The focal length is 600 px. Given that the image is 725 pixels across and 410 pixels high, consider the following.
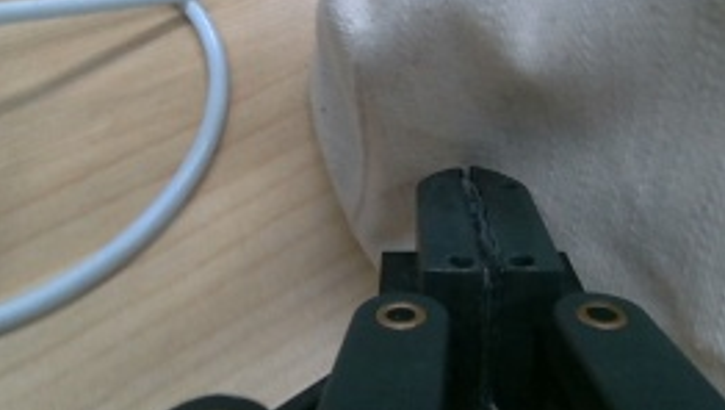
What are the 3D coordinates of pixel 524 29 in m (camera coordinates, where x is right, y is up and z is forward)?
(0.025, 0.027, 0.089)

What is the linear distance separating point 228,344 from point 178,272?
2.2cm

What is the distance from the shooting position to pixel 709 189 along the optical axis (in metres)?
0.10

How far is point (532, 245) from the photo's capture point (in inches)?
3.24

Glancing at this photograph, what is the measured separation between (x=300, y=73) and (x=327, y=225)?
2.06 inches

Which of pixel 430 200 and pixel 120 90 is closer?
pixel 430 200

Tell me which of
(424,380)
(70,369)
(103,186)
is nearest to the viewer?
(424,380)

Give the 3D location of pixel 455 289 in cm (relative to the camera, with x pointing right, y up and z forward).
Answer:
(1.2, -1.1, 7.8)

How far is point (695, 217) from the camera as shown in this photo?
9.0 centimetres

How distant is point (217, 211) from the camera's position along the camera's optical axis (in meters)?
0.15

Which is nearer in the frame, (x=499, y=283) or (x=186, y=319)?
(x=499, y=283)

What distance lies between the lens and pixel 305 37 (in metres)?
0.18

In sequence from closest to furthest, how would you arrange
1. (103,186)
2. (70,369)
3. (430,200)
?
(430,200)
(70,369)
(103,186)

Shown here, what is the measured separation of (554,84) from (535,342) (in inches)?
1.58

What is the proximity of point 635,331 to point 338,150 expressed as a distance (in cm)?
8.2

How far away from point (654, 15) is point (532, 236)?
1.34 inches

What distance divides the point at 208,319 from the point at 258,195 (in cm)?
3.4

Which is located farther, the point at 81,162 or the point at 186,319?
the point at 81,162

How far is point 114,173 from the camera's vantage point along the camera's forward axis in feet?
0.52

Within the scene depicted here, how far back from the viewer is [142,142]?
0.536ft

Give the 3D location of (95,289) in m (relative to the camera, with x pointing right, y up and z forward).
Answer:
(-0.060, -0.019, 0.142)

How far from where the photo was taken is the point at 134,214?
15.2cm

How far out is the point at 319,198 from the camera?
0.15m
